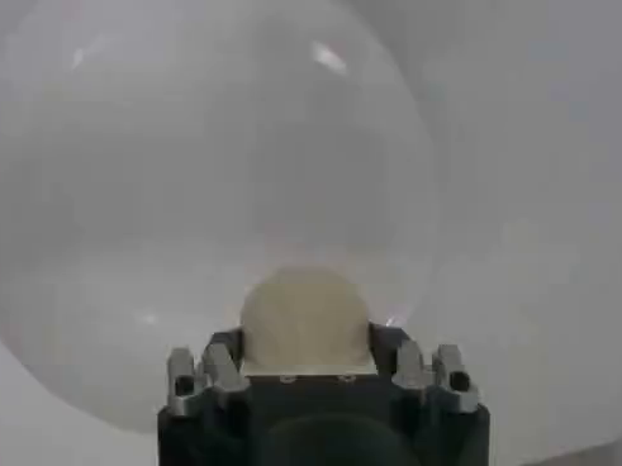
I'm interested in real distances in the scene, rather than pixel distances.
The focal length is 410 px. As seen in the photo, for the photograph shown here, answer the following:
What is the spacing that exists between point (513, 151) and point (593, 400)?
0.799 feet

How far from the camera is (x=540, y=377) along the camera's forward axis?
36.8 centimetres

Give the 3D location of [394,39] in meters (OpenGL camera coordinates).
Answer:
(0.061, 0.142, -0.309)

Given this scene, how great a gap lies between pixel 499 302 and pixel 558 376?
0.317 ft

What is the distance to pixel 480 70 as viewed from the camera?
12.92 inches

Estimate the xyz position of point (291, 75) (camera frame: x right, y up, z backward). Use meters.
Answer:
(-0.013, 0.108, -0.284)

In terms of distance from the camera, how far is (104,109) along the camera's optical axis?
25.6cm

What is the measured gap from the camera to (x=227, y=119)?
27.8cm

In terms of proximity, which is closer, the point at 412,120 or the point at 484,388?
the point at 412,120

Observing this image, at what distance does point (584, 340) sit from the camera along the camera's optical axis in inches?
14.87

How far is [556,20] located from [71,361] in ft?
1.462

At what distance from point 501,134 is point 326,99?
14.8cm

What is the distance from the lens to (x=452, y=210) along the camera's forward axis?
33.1cm

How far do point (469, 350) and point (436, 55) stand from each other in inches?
9.27

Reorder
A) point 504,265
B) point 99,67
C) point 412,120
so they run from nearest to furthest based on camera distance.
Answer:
1. point 99,67
2. point 412,120
3. point 504,265

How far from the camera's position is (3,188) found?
241mm

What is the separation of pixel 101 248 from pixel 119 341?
0.064 meters

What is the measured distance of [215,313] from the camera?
288 millimetres

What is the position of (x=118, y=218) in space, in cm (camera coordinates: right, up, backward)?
(-12.7, 1.0, -26.6)

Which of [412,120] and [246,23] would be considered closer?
[246,23]

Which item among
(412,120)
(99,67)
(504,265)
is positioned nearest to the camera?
(99,67)

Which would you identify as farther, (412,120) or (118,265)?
(412,120)

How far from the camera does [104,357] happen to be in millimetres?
268
